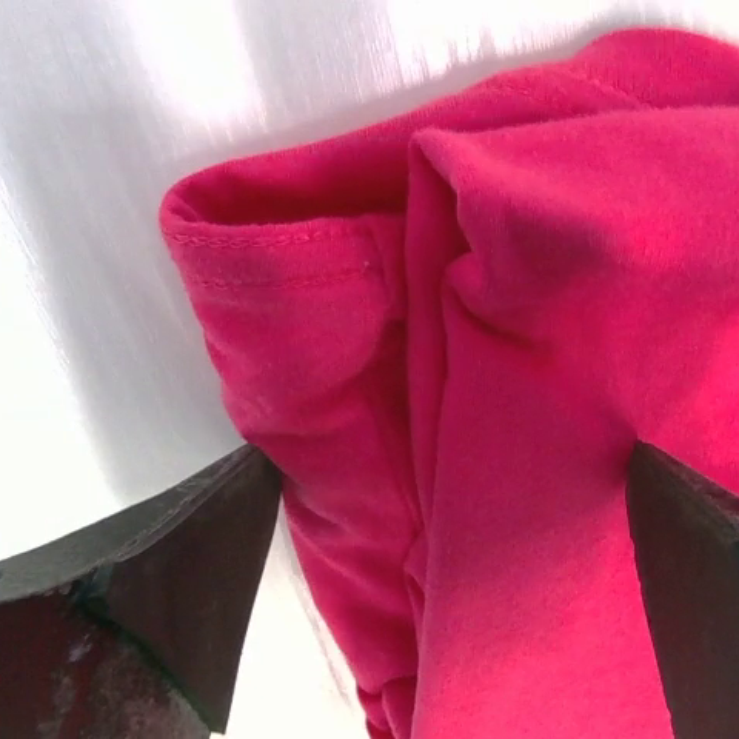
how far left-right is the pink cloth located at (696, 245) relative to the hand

4.3 centimeters to the right

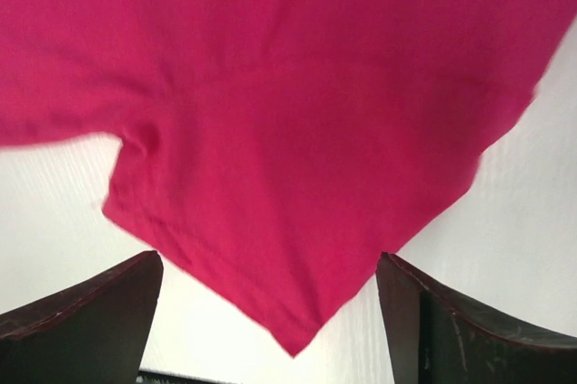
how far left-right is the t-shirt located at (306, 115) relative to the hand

1.8 centimeters to the right

